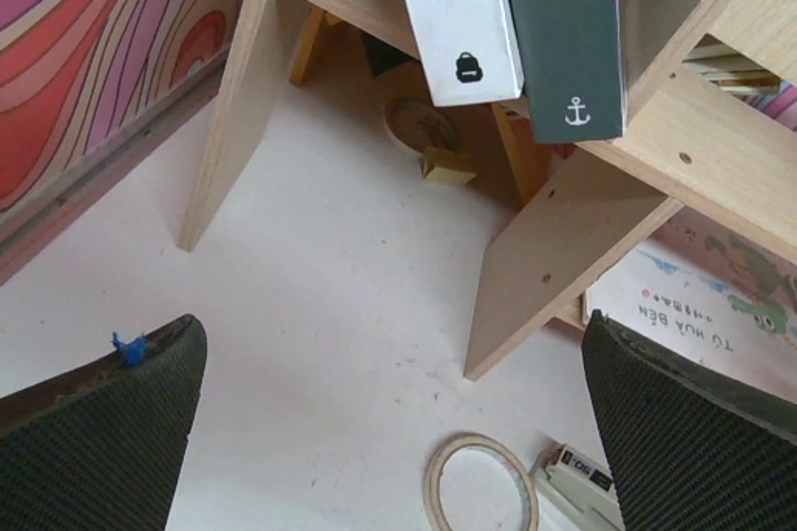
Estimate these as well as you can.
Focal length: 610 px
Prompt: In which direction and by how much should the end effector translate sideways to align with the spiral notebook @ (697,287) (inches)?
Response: 9.4 in to the right

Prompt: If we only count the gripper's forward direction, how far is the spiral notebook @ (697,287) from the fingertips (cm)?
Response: About 20.4 cm

